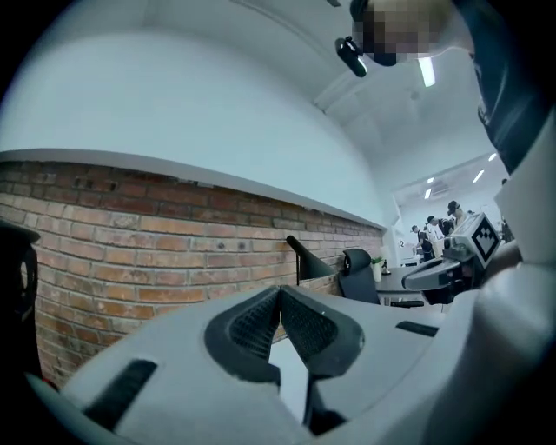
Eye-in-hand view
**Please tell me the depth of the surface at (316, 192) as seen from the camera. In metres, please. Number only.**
0.718

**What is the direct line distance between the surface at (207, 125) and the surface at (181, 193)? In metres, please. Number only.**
0.284

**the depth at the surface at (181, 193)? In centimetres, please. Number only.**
43.6

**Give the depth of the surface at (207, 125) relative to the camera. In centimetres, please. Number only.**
40.6

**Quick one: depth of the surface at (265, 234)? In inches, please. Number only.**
24.4

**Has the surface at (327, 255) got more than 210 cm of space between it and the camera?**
No

